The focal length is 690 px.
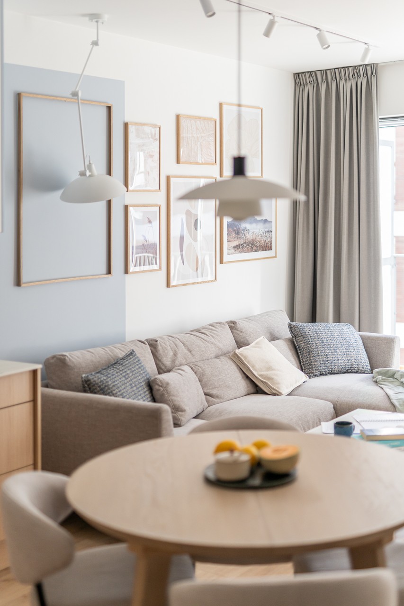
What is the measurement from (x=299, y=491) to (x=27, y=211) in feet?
7.72

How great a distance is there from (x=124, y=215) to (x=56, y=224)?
0.56 metres

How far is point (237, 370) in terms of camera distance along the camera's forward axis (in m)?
4.47

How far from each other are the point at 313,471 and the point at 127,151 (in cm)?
274

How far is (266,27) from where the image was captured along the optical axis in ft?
12.5

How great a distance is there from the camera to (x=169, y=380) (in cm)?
380

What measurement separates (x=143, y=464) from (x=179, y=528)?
484 mm

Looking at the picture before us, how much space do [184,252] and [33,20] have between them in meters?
1.77

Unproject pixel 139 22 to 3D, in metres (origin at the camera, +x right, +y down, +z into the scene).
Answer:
(-0.36, -1.60, 3.92)

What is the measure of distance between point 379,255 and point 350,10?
214 cm

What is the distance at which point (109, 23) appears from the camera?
394 cm

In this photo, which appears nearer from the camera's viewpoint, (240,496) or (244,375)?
(240,496)

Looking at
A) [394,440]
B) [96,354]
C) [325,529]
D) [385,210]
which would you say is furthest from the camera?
[385,210]

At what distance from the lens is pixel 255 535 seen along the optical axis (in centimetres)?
162

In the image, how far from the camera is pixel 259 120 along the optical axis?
17.7ft

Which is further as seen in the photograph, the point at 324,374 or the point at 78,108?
the point at 324,374

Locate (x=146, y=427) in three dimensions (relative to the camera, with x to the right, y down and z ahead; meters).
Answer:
(-0.26, 0.57, 3.16)

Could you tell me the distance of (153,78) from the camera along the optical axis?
443cm

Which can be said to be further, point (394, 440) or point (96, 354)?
point (96, 354)

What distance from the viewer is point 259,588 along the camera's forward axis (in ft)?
4.59

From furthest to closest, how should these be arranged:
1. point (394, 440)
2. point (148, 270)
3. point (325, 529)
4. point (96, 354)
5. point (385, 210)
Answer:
point (385, 210), point (148, 270), point (96, 354), point (394, 440), point (325, 529)

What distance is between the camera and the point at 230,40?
14.6 ft

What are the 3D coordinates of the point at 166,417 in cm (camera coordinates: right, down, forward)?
(-16, 52, 314)
